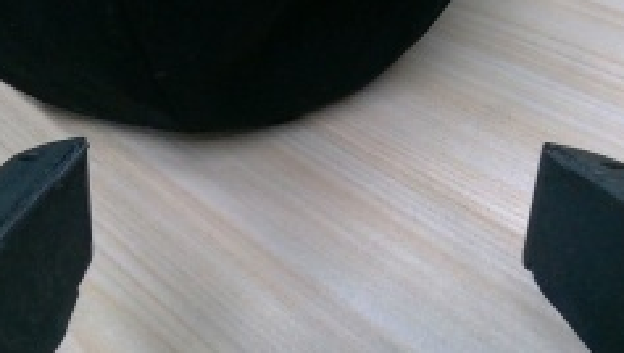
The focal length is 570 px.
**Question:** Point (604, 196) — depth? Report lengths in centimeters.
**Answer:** 8.4

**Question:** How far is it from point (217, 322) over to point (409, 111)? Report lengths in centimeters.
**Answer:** 8.5

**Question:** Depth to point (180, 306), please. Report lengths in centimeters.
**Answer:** 13.9

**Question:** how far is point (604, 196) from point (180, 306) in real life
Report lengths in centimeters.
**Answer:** 9.5

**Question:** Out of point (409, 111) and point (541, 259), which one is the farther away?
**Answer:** point (409, 111)

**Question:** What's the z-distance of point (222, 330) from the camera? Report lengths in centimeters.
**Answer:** 13.6

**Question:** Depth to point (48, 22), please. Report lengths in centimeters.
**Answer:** 11.5

